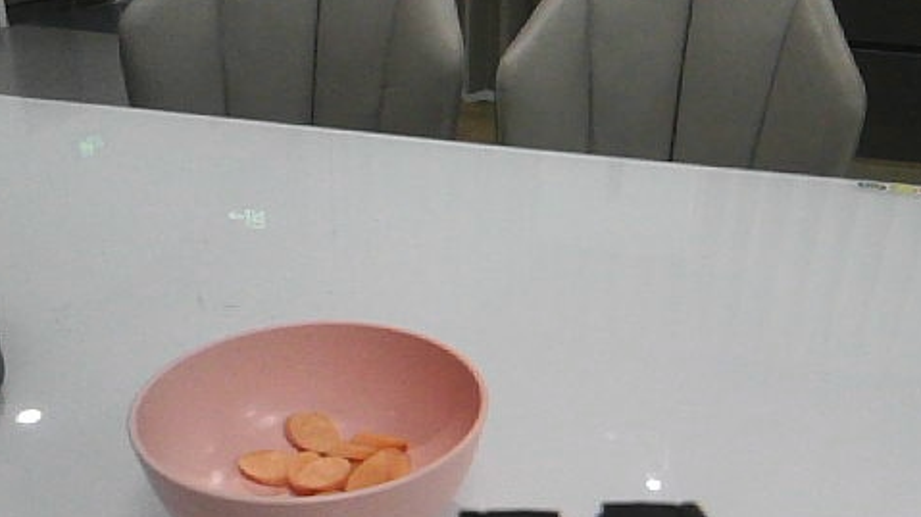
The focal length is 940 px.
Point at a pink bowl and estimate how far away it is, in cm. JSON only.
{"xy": [220, 404], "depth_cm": 39.5}
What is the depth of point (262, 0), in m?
1.380
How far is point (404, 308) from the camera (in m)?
0.583
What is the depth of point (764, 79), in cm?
127.5
